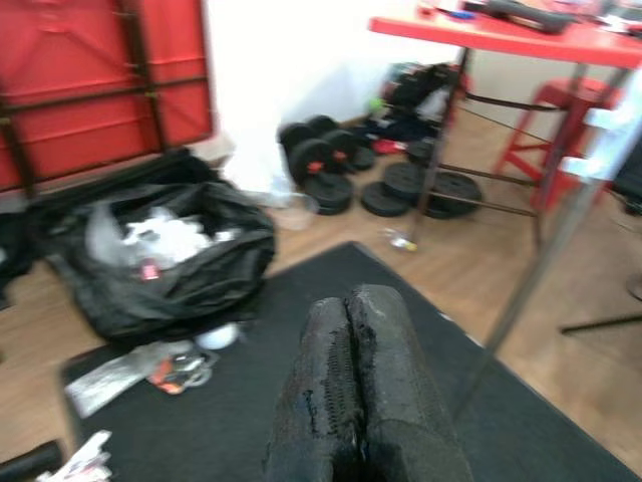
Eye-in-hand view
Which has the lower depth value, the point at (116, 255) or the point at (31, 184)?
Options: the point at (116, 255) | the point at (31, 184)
the point at (116, 255)
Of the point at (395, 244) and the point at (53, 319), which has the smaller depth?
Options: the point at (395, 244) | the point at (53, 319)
the point at (53, 319)
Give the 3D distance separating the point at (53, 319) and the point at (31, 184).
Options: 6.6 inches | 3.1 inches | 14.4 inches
14.4 inches
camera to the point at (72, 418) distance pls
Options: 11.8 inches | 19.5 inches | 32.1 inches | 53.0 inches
32.1 inches
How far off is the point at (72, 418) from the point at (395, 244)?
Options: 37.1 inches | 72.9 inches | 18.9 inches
37.1 inches
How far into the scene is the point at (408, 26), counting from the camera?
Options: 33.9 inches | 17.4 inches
33.9 inches
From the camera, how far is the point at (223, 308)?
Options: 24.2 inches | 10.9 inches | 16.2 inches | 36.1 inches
36.1 inches
